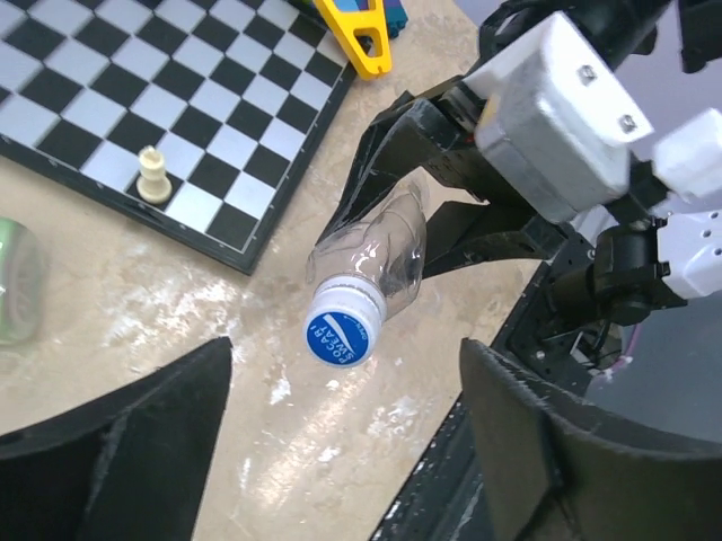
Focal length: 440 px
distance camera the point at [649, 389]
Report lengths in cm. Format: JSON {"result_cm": 53.6}
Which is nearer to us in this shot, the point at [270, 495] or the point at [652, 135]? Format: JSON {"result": "point at [270, 495]"}
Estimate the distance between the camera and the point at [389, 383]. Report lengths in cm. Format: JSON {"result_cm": 41.9}
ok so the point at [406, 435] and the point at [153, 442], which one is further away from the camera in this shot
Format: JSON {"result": "point at [406, 435]"}
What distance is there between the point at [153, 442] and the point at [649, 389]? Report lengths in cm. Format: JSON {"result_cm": 60.2}
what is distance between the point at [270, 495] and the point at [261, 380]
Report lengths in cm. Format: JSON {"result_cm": 9.1}
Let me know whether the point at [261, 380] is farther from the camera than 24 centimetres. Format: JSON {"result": true}
